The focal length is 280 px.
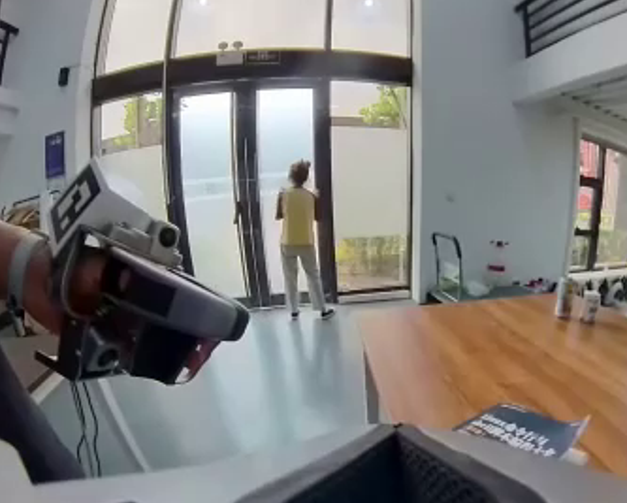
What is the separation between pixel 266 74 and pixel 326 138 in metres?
0.94

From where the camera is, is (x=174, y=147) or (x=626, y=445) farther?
(x=174, y=147)

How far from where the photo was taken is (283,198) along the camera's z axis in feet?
9.11

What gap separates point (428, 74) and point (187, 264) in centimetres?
327.3

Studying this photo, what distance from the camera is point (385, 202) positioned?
3.15 m

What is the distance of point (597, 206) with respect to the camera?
9.989 feet

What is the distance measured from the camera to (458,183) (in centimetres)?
279.4

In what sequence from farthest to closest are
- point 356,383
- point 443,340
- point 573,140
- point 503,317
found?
point 573,140
point 356,383
point 503,317
point 443,340

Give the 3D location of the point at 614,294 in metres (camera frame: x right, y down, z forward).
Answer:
(4.264, 0.503, 2.589)

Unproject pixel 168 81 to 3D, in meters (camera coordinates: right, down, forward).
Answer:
(-1.623, -1.805, 2.894)

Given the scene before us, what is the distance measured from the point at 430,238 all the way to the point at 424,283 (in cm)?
52.0

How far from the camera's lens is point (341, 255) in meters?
3.23

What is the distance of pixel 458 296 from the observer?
97.70 inches

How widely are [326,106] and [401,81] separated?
0.88 meters

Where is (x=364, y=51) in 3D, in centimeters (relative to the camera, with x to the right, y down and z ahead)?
(43.7, -221.8, 285.3)

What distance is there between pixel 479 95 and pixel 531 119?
2.562 ft

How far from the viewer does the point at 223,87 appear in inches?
115.97

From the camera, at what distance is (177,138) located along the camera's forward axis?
119.81 inches

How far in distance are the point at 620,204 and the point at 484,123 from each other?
3.33 metres

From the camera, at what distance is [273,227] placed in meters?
3.20

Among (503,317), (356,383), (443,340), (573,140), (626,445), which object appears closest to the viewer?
(626,445)

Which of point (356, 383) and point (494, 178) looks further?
point (494, 178)

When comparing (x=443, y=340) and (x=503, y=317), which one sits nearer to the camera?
(x=443, y=340)
